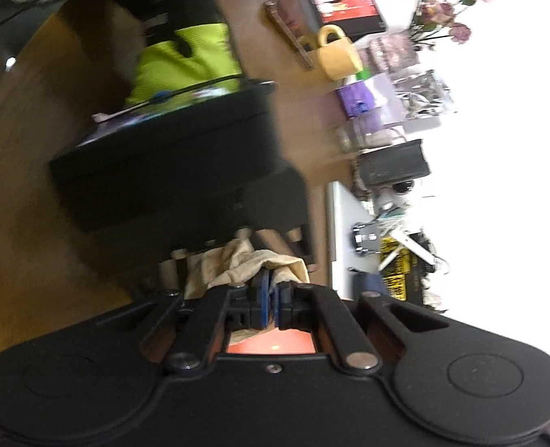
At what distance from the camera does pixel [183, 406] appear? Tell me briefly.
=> Estimated at 4 cm.
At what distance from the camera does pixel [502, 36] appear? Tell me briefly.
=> Estimated at 67 cm.
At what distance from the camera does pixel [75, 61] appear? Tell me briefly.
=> Estimated at 18 cm.
